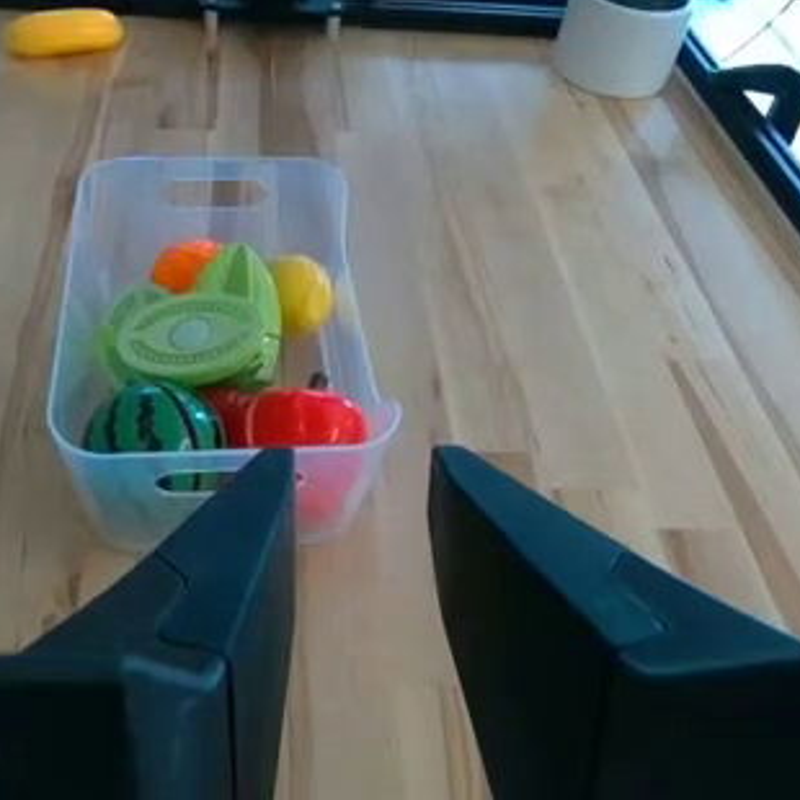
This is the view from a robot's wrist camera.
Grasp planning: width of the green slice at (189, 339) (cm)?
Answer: 6.6 centimetres
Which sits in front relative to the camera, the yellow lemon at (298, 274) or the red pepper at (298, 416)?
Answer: the red pepper
